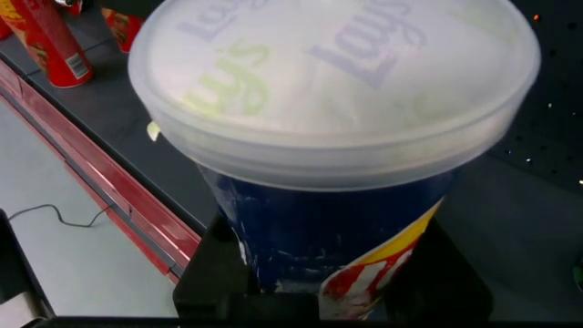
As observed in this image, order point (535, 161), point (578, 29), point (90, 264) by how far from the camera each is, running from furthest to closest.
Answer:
1. point (90, 264)
2. point (535, 161)
3. point (578, 29)

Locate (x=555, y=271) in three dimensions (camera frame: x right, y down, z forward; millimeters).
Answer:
(236, 95, 263)

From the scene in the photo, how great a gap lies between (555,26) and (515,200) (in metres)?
0.167

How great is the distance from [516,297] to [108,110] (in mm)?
512

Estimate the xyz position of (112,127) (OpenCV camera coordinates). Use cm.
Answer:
(-23.6, -5.0, 39.6)

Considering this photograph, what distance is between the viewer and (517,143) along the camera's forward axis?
0.330 metres

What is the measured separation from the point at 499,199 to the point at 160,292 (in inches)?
44.90

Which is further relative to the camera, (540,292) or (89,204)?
(89,204)

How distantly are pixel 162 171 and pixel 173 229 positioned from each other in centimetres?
7.4

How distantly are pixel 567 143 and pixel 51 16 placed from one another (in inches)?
25.74

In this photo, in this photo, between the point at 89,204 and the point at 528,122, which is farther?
the point at 89,204

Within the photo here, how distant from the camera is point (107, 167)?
366 millimetres

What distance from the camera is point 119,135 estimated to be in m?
0.385

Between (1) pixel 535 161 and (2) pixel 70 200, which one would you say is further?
(2) pixel 70 200

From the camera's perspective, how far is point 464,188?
0.320m

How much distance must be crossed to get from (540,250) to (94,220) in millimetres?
1502

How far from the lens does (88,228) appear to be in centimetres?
128.3

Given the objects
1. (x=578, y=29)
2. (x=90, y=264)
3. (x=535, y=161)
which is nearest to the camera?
(x=578, y=29)

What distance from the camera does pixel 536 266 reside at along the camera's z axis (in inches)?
10.45

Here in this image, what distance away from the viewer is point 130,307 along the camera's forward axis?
3.561 feet

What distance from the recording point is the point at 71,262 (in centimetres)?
120.2

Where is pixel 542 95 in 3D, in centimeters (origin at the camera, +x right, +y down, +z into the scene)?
(24.9, -6.8, 29.0)

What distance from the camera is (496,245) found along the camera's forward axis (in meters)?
0.278
